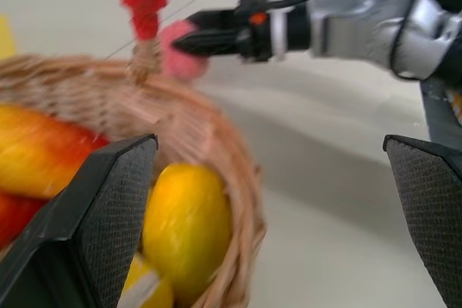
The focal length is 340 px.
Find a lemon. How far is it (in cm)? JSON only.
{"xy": [187, 216], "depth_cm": 18.2}
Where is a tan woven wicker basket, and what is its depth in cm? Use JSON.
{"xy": [90, 92], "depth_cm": 23.4}
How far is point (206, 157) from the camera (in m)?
0.207
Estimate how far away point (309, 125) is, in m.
0.368
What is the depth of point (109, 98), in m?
0.236
